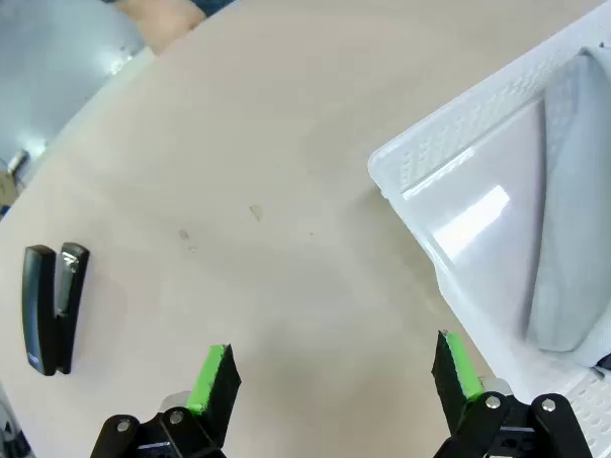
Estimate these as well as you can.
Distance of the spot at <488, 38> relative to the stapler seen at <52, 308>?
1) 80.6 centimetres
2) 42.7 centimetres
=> 2
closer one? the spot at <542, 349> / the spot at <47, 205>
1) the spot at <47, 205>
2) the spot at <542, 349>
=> 2
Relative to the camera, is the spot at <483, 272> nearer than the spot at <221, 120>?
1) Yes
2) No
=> 1
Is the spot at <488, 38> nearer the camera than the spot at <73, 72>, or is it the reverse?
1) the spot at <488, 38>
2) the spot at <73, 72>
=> 1
